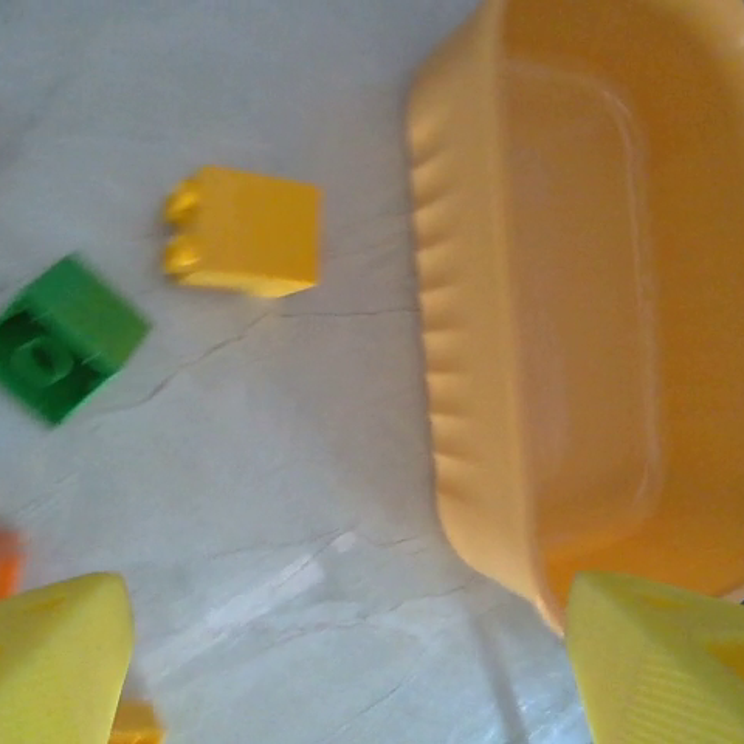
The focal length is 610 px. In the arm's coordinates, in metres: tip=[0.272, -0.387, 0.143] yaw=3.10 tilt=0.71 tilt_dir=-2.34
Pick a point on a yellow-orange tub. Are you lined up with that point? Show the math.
Yellow-orange tub: pixel (600, 310)
Going straight down, the gripper lands at: (161, 501)
Gap right in the image ≈ 0.206 m
Gap up in the image ≈ 0.077 m
Image right, in the arm's axes = (cos(yaw), sin(yaw)) = (cos(3.10), sin(3.10)) = (-0.999, 0.042)
Image up, in the arm's axes = (-sin(yaw), cos(yaw)) = (-0.042, -0.999)
Move = gap right × image right + gap up × image up = 0.206 × (-0.999, 0.042) + 0.077 × (-0.042, -0.999) = (-0.209, -0.068) m
Goal = tip + move = (0.272, -0.387) + (-0.209, -0.068) = (0.063, -0.455) m
Length of the move = √((-0.209)² + (-0.068)²) = 0.220 m
Lined up (within 0.02 m)? 0.220 ≥ 0.02, so no
